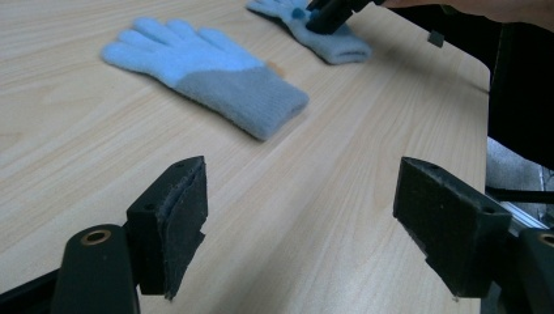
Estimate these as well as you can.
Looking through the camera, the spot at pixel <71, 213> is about 11.9 centimetres away.
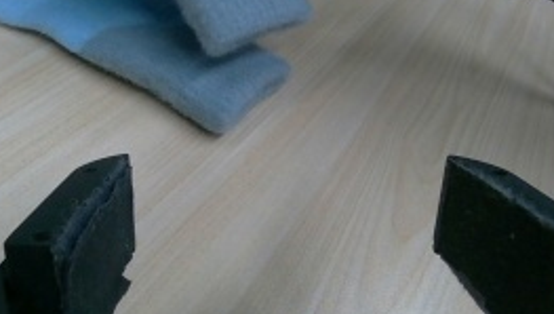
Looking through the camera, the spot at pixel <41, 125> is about 15.6 centimetres away.
